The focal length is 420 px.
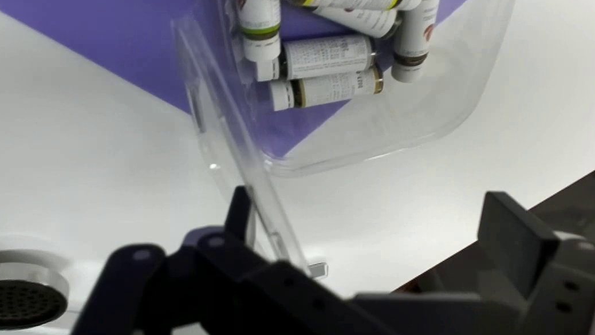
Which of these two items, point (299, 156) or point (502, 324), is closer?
point (502, 324)

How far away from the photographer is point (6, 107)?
10.50 inches

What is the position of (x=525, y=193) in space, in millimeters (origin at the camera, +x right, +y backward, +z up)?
(276, -513, -31)

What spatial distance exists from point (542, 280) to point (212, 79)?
23.6cm

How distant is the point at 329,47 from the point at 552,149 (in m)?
0.327

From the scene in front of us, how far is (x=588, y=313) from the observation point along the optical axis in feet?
0.281

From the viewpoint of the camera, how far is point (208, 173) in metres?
0.355

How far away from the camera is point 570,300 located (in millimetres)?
90

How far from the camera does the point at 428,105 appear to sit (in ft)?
1.170

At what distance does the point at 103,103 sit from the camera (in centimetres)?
28.1

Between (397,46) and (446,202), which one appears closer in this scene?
(397,46)

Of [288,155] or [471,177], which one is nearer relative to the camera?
[288,155]

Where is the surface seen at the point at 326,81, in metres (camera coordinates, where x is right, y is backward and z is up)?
(0.019, -0.276, 0.057)

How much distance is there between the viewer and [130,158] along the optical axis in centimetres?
32.2

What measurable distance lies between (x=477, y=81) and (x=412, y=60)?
10.3cm

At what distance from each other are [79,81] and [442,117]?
0.946 ft

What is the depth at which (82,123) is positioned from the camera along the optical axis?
0.288m

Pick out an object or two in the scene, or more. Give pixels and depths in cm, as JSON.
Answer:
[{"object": "bowl", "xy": [432, 113], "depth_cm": 36.5}, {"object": "bottles", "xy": [326, 56], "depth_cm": 25.7}]
